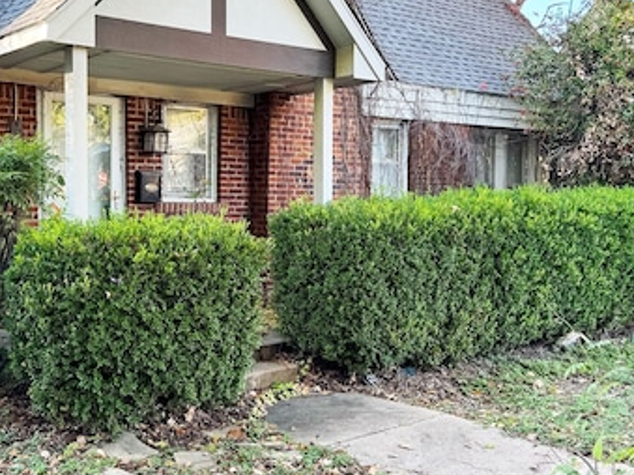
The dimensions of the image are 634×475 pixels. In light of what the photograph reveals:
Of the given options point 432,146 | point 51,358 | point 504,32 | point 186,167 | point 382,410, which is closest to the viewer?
point 51,358

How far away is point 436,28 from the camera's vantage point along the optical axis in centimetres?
1327

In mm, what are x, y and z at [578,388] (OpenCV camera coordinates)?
(2122, 1235, 6773)

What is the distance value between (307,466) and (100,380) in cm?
132

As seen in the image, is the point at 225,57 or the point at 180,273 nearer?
the point at 180,273

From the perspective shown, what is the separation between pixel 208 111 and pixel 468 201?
3702 mm

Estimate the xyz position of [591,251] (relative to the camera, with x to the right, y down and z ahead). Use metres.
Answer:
(2.74, 0.13, 8.30)

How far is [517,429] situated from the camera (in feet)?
18.0

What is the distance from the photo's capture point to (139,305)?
461 cm

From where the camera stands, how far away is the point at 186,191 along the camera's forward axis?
938cm

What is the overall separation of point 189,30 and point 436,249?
300 centimetres

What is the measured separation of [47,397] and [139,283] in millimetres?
918

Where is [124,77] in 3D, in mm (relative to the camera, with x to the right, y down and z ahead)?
(-2128, -1771, 8278)

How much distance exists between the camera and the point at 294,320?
6693mm

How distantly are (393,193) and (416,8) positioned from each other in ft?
12.6

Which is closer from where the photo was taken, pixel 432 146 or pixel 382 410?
pixel 382 410

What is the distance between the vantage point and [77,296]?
14.7 ft

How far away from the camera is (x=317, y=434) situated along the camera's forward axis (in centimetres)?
514

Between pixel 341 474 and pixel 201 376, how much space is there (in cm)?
111

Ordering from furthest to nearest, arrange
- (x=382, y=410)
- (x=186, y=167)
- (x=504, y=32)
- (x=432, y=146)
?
(x=504, y=32) → (x=432, y=146) → (x=186, y=167) → (x=382, y=410)

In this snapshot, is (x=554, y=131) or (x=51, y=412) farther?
(x=554, y=131)

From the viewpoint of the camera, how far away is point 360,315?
6326mm

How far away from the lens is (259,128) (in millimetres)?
9849
